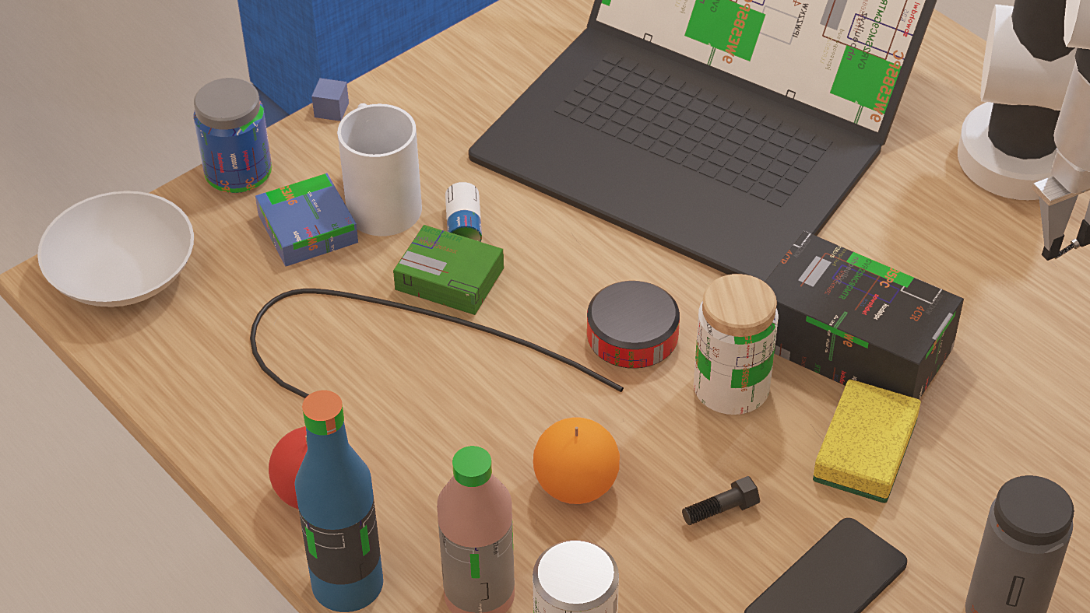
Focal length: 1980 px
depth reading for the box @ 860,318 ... 1.8 meters.
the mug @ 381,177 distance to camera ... 1.9 meters.
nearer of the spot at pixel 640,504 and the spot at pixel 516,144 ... The spot at pixel 640,504.
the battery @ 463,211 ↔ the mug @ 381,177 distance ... 0.1 meters.
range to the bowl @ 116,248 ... 1.9 meters.
